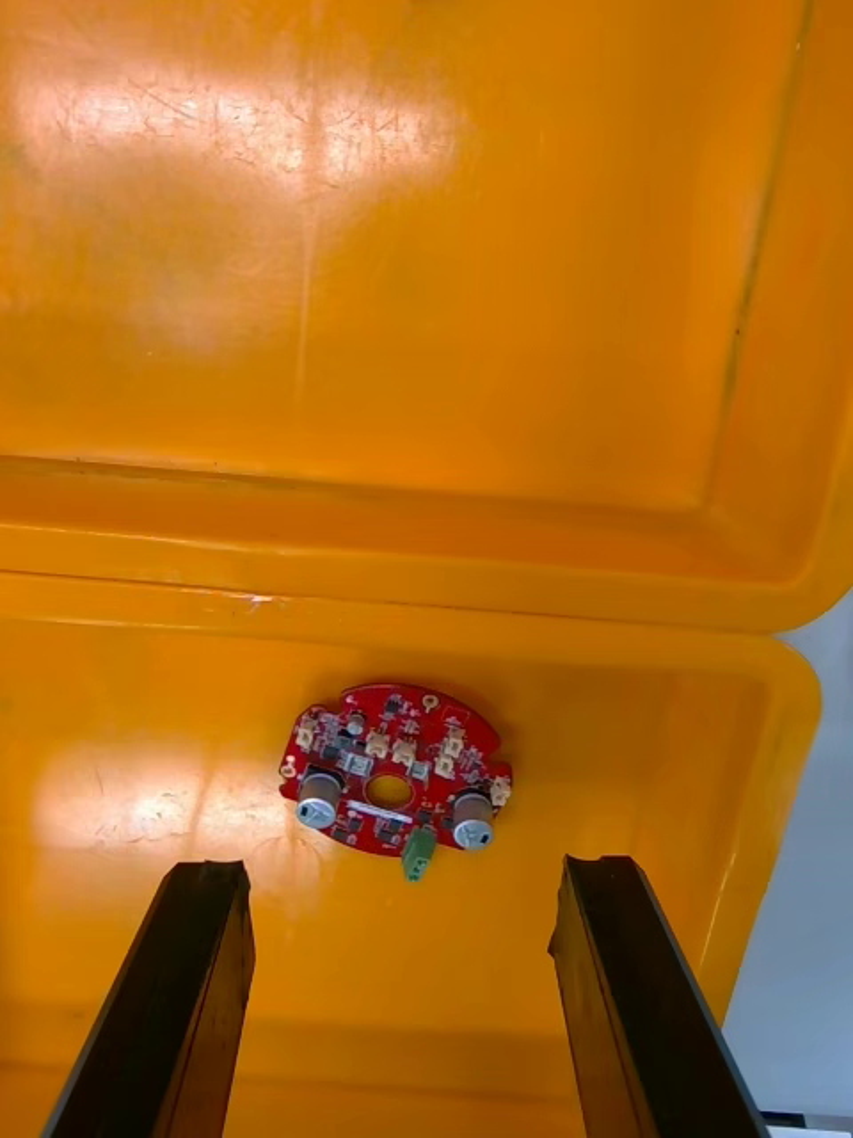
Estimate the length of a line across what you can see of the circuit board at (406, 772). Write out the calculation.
True span ≈ 9.0 cm
Edge pixels: (289, 743), (506, 798)
Span in pixels = √((506 − 289)² + (798 − 743)²) = 224 px
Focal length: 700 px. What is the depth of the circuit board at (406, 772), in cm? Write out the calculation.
Distance = focal length × true span / span in pixels = 700 × 9.0 / 224 = 28.1 cm
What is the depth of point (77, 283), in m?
0.24
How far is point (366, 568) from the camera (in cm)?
20.1
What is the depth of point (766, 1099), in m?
0.35
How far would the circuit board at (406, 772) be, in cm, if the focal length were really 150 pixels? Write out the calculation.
Distance = focal length × true span / span in pixels = 150 × 9.0 / 224 = 6.0 cm
